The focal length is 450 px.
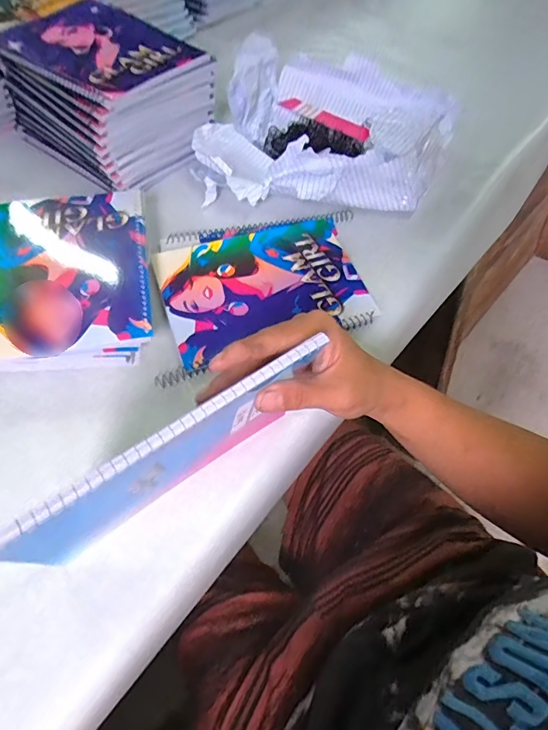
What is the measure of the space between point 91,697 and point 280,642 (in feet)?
0.535

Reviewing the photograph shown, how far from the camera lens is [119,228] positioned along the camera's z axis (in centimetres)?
44.6

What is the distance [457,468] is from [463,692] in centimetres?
13.7

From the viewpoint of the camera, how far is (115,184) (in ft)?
1.674

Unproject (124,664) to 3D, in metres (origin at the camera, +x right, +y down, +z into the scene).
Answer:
(-0.096, 0.193, 0.298)

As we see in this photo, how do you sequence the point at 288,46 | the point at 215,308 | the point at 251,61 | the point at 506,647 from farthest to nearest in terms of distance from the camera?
1. the point at 288,46
2. the point at 251,61
3. the point at 215,308
4. the point at 506,647

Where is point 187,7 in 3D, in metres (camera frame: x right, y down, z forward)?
(-0.144, -0.597, 0.740)

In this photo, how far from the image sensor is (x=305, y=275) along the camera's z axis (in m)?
0.461

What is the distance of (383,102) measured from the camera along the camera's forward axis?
595 millimetres

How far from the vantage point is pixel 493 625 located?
0.270 metres

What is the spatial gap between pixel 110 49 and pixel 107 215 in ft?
0.638

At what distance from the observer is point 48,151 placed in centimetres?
55.6

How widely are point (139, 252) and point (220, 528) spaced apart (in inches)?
10.27

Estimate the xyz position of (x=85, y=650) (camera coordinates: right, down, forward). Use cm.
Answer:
(-12.1, 18.3, 29.6)

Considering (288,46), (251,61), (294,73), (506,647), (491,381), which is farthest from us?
(491,381)

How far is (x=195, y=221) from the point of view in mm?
523

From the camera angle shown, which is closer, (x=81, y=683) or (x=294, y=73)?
(x=81, y=683)

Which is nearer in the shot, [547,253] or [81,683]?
[81,683]

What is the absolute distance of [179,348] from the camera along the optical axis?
41.2 centimetres

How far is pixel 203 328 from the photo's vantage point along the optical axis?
423mm

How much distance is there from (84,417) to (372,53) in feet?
2.913

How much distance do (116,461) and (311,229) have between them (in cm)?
36.1

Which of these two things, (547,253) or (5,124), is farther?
(547,253)
